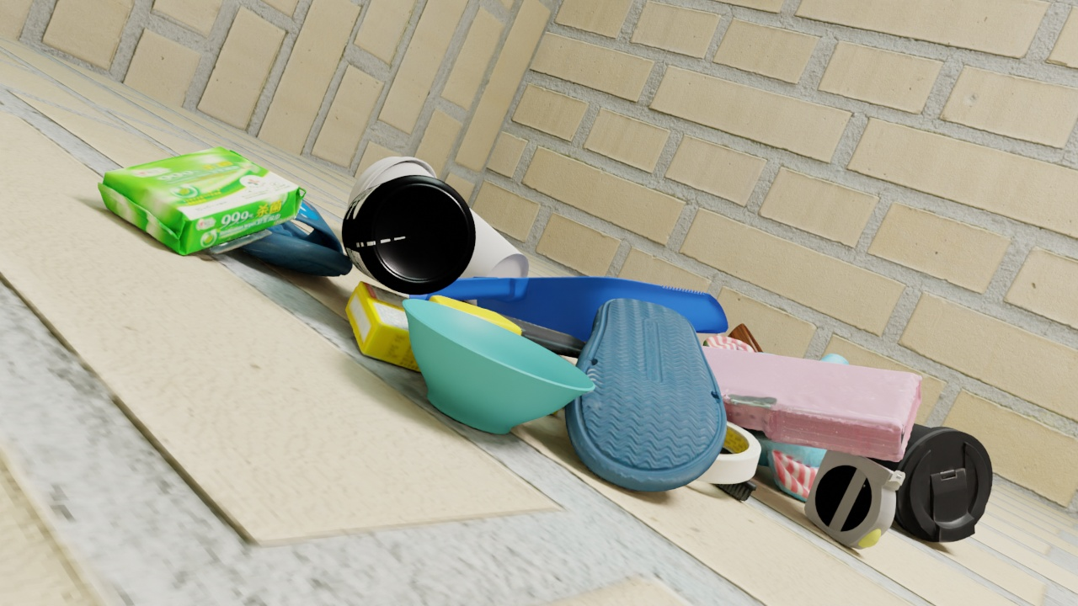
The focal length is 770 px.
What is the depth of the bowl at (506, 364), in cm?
45.2
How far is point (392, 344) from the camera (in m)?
0.528
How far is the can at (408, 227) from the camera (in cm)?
57.2
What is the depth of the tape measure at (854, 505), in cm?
56.3
